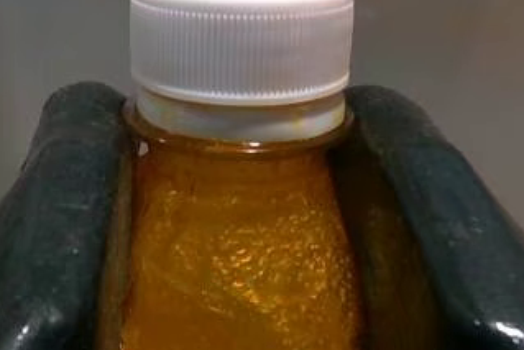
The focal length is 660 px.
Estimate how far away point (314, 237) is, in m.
0.08
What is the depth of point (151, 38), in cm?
7.7
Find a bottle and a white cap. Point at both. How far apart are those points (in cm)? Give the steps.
Bottle: pixel (232, 332), depth ~ 7.7 cm
White cap: pixel (239, 33), depth ~ 7.2 cm
Gap in the image plane ~ 3.5 cm
Depth gap = 7.7 - 7.2 = 0.5 cm
Total distance = sqrt(gap in the image plane**2 + depth gap**2) = sqrt(3.5**2 + 0.5**2) = 3.5 cm
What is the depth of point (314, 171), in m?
0.08
